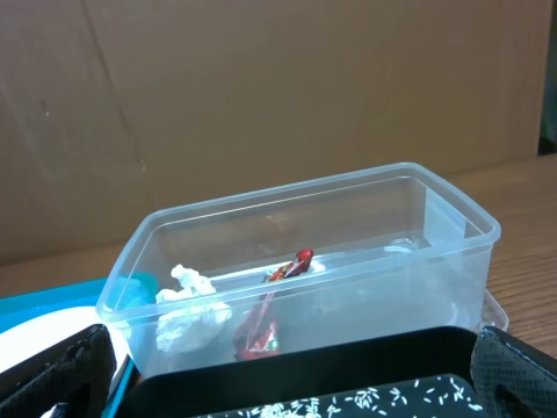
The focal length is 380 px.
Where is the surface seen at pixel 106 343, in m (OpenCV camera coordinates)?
(-0.042, 0.033, 0.094)

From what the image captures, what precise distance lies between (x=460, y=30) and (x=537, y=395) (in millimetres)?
607

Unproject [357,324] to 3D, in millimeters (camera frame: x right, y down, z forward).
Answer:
(62, 90, 290)

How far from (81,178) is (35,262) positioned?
168 millimetres

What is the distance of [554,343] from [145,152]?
0.548m

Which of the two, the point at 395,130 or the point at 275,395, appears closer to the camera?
the point at 275,395

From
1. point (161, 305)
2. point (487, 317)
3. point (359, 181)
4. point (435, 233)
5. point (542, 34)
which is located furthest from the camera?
point (542, 34)

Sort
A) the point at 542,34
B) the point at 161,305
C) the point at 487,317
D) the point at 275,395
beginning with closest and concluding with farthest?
the point at 161,305
the point at 275,395
the point at 487,317
the point at 542,34

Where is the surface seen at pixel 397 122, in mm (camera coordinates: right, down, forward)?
(191, -138, 596)

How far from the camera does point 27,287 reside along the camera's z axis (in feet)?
1.812

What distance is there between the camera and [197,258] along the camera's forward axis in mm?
449

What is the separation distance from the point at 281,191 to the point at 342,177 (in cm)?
7.2

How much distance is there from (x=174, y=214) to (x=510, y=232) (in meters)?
0.400

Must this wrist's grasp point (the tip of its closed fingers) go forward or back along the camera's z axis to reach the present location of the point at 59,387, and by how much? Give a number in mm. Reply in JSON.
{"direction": "back", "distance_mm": 19}

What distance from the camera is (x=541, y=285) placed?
1.168 ft

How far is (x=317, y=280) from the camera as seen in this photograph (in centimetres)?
26.5

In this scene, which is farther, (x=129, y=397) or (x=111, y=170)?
(x=111, y=170)

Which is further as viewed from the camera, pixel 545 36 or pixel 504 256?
pixel 545 36

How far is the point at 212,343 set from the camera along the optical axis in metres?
0.290

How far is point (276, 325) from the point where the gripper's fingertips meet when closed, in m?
0.197

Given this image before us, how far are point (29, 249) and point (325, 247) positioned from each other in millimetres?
497

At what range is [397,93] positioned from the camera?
0.577 metres

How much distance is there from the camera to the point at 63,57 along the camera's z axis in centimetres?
51.6

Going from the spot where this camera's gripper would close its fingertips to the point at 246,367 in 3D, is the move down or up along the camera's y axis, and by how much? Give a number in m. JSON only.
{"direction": "down", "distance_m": 0.085}

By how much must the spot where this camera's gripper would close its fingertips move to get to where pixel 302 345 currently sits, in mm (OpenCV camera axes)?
(16, 72, 200)

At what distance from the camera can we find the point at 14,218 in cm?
60.5

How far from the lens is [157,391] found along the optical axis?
289 mm
